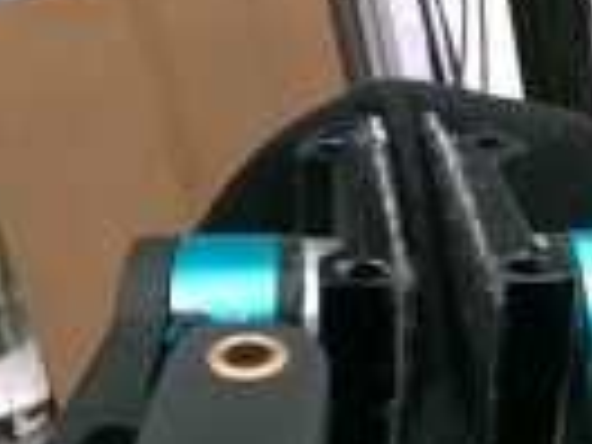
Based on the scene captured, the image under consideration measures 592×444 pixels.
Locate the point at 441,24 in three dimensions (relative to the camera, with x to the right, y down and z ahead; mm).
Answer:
(181, -246, 1194)

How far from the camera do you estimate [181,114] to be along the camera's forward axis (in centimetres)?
185.9

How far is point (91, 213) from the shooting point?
1.85 metres

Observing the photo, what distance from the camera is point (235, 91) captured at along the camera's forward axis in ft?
6.17

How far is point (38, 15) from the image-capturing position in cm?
173.5

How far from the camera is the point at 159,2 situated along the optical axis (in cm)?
179.6

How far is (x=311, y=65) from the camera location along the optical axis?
1916mm

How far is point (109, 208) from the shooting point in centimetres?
186.5

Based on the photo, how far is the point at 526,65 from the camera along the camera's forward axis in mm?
1319

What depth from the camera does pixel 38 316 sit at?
1.89 m
